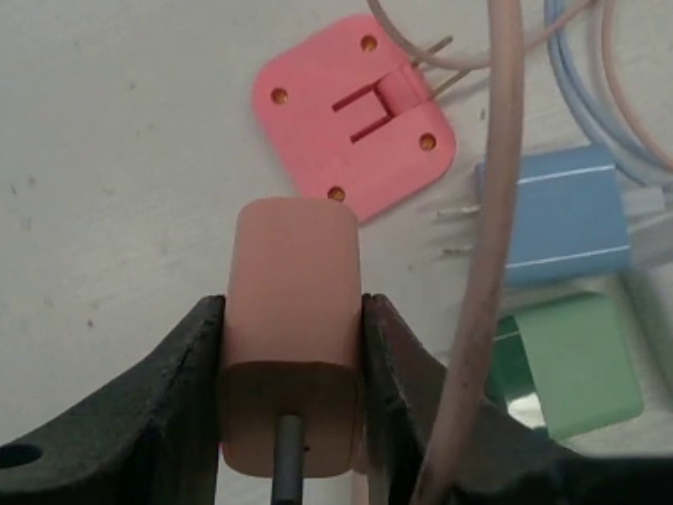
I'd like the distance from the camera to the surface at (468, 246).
24.9 cm
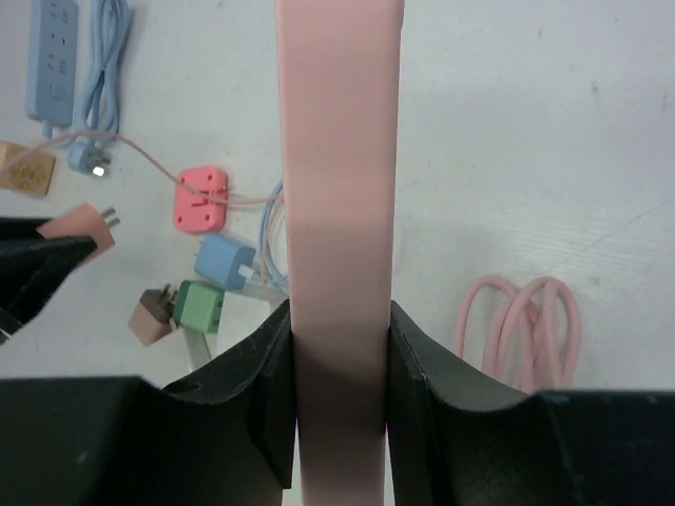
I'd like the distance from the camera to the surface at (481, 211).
31.0 cm
